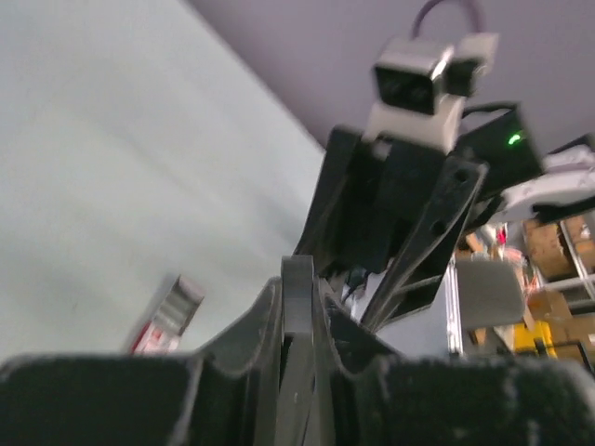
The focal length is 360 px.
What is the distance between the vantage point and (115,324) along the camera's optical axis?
0.35 m

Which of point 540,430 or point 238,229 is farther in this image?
point 238,229

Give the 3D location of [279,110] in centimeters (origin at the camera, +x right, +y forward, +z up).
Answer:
(-4.2, 70.7, 22.6)

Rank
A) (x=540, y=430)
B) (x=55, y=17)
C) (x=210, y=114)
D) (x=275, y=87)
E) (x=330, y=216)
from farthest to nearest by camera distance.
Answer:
1. (x=275, y=87)
2. (x=210, y=114)
3. (x=55, y=17)
4. (x=330, y=216)
5. (x=540, y=430)

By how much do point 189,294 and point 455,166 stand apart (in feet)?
1.05

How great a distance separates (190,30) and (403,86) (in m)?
0.50

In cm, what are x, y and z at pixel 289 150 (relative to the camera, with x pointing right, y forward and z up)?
(-2.1, 68.2, 14.1)

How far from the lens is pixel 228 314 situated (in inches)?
17.82

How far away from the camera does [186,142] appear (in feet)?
1.65

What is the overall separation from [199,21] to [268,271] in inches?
17.55

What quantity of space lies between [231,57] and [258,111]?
111 millimetres

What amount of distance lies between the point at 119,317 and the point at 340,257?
0.23m

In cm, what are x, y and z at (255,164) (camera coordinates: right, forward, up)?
(-7.4, 59.3, 10.0)

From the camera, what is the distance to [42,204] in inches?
13.50

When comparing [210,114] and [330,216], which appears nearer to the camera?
[330,216]

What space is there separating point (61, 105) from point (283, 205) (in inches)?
13.05

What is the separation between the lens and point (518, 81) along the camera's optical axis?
2.134ft

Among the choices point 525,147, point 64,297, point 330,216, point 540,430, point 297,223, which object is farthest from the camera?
point 297,223

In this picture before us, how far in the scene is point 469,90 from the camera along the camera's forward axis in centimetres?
22.4

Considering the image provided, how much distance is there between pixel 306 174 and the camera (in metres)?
0.70

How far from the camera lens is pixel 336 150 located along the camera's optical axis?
0.25 metres

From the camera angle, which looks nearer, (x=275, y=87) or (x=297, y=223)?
(x=297, y=223)

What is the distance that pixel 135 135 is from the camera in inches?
17.53
